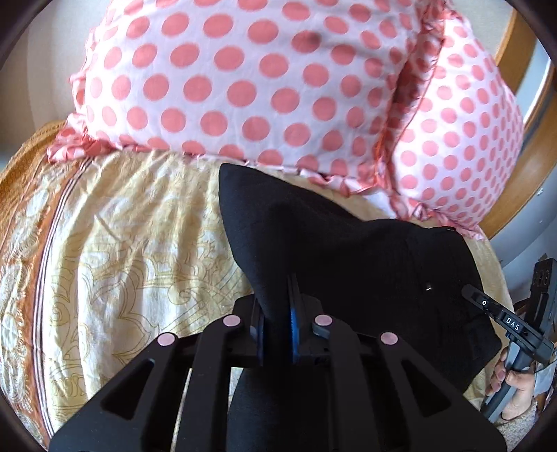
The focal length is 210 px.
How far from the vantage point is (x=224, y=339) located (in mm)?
65

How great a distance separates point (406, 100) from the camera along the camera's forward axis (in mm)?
269

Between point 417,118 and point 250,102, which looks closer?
point 250,102

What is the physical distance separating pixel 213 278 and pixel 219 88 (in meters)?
0.175

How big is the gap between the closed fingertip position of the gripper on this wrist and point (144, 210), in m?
0.134

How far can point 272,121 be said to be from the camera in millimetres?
203

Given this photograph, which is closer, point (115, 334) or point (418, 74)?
point (115, 334)

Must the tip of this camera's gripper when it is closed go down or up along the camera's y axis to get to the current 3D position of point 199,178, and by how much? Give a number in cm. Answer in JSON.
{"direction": "up", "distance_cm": 8.5}

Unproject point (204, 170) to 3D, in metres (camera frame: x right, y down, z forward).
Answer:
(-0.079, -0.060, 0.216)

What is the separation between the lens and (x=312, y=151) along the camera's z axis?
0.769ft

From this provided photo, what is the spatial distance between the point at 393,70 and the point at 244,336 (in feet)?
1.021

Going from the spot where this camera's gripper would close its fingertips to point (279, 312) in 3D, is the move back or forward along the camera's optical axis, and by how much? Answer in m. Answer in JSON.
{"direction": "back", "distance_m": 0.044}

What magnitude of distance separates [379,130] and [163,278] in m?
0.303

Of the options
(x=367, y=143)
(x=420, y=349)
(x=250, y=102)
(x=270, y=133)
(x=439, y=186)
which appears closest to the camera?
(x=420, y=349)

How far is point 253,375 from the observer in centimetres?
8.1

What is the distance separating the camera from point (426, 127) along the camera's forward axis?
0.257 metres

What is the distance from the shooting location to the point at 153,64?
136 millimetres

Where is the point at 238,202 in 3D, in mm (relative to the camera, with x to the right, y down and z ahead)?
(-23, -14, 122)

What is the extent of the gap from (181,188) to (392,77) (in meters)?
0.289

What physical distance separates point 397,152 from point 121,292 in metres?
0.400

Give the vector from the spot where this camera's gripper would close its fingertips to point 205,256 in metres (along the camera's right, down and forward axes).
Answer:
(-0.057, -0.011, 0.031)

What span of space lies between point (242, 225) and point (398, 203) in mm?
262

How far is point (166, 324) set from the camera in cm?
11.9

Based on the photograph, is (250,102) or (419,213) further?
(419,213)

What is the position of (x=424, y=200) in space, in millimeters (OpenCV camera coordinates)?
(255, -46, 309)

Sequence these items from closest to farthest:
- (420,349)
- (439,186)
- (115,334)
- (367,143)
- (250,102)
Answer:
(115,334)
(420,349)
(250,102)
(367,143)
(439,186)

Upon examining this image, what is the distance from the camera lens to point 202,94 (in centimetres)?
17.0
